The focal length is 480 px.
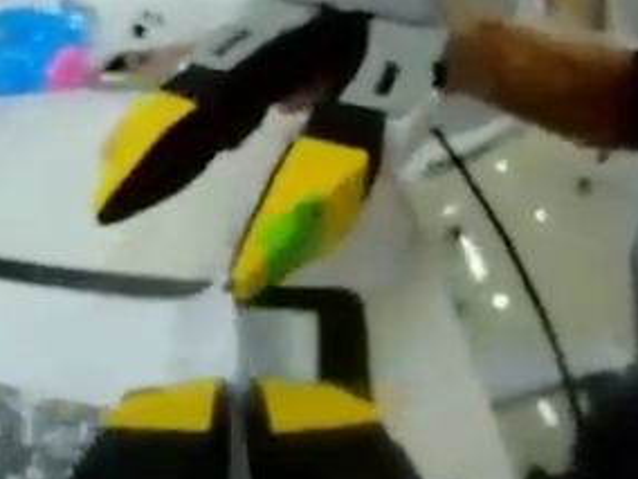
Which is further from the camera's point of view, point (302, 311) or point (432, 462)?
point (302, 311)

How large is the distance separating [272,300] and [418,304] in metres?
0.053

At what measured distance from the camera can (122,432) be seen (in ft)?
0.260

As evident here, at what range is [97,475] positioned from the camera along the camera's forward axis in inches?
2.57

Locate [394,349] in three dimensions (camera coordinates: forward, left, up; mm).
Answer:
(154, -25, -36)

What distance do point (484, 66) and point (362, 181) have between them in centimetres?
20.2

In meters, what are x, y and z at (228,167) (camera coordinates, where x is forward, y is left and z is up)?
(0.250, 0.048, 0.038)

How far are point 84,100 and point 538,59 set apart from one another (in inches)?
13.41

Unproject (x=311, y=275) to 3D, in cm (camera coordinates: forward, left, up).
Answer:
(18.2, 0.3, -1.4)

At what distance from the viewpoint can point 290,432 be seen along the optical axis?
0.084 metres

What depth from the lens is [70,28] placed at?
321 mm

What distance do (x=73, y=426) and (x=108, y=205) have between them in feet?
0.219

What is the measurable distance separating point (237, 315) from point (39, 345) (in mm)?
69

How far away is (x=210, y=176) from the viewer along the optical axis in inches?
9.43

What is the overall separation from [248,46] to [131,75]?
0.678ft

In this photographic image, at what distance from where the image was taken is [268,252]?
0.115m

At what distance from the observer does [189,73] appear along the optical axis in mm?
162

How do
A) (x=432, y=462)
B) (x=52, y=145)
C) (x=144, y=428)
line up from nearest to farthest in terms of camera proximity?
(x=144, y=428) < (x=432, y=462) < (x=52, y=145)

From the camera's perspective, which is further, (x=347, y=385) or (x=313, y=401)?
(x=347, y=385)

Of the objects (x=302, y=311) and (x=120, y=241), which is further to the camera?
(x=120, y=241)

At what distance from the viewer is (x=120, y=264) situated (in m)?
0.178

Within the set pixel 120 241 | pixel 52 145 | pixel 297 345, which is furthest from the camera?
pixel 52 145

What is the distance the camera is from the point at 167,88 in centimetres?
15.4
